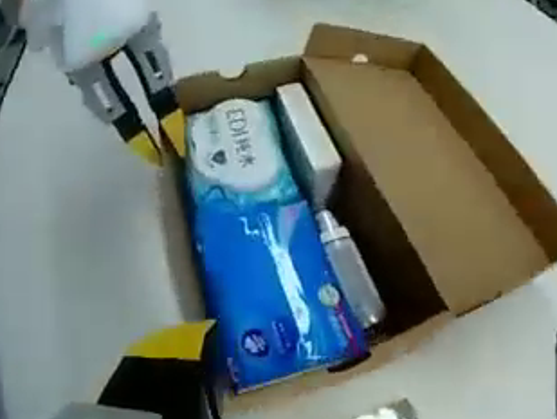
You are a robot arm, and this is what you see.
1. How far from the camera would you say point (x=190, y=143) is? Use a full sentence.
As far as I can tell, point (x=190, y=143) is 34.6cm from the camera.
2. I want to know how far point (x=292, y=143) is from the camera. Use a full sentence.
In camera coordinates, point (x=292, y=143) has a depth of 36.2cm.
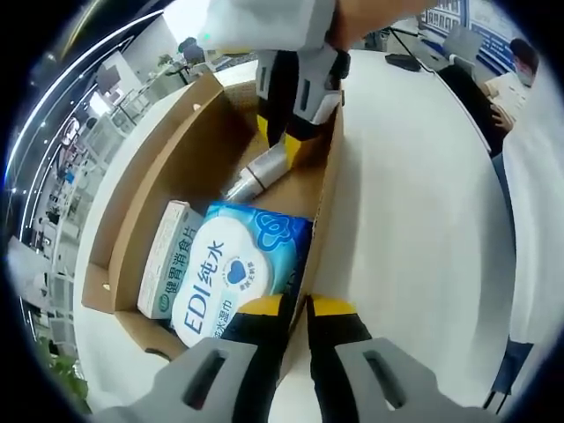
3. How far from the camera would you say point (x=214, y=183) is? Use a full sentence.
As far as I can tell, point (x=214, y=183) is 21.8cm from the camera.
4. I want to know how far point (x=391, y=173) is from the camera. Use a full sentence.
In camera coordinates, point (x=391, y=173) has a depth of 19.2cm.
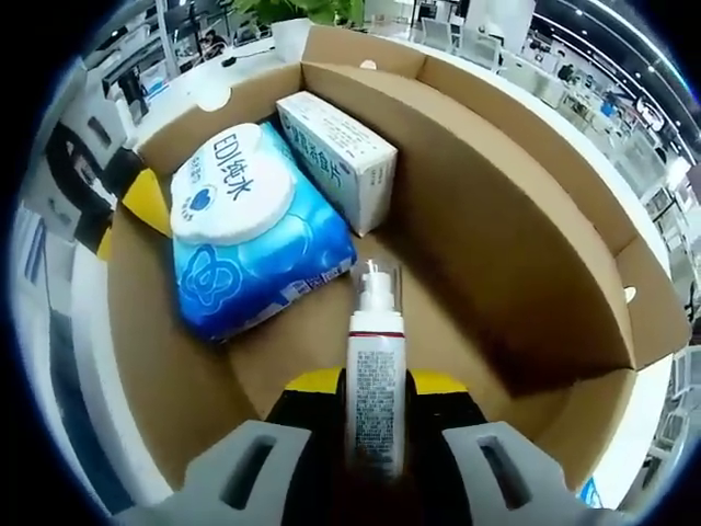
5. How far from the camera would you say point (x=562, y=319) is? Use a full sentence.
As far as I can tell, point (x=562, y=319) is 7.3cm from the camera.
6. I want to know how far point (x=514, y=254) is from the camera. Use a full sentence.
In camera coordinates, point (x=514, y=254) has a depth of 8.5cm.
